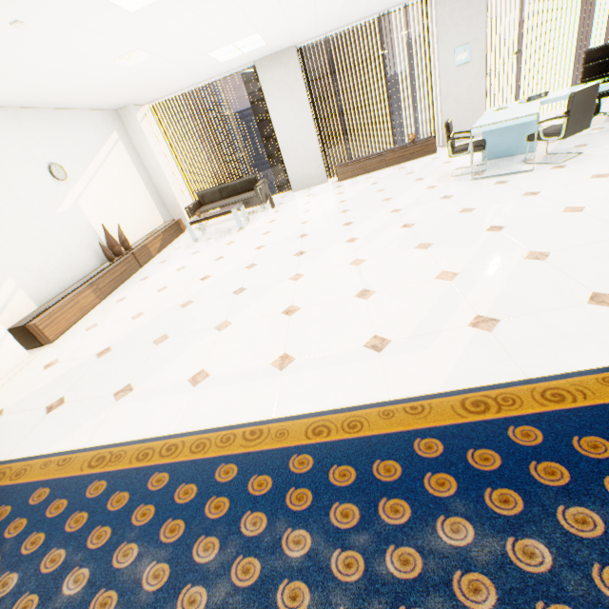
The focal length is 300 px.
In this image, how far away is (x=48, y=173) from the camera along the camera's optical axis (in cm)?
513

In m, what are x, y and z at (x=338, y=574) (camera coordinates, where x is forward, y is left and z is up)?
(1.21, -0.13, -1.07)

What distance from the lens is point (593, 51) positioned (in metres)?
5.39

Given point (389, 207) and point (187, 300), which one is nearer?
point (187, 300)

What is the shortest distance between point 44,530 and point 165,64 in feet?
21.1

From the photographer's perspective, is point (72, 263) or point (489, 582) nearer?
point (489, 582)

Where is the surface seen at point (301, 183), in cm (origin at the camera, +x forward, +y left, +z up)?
(833, 9, 332)

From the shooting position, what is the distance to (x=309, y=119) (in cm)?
754

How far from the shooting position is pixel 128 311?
4.36 meters

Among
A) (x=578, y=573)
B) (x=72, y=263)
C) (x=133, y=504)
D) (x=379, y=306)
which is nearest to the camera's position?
(x=578, y=573)

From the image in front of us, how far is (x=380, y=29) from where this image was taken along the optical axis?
4912cm

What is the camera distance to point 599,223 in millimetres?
2799

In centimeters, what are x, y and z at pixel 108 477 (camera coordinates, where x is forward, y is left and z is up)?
(195, 125, -110)

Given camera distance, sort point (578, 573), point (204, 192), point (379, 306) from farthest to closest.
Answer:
point (204, 192), point (379, 306), point (578, 573)

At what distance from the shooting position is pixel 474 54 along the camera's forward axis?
6750 mm

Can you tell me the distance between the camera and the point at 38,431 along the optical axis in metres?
2.58

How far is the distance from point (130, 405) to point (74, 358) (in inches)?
65.7

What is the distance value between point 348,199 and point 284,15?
3.03 metres

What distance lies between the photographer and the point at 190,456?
190 centimetres

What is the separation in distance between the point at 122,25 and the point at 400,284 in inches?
166

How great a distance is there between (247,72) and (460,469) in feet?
219

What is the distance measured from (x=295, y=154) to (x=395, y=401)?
25.1 feet

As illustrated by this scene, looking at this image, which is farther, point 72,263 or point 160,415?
point 72,263
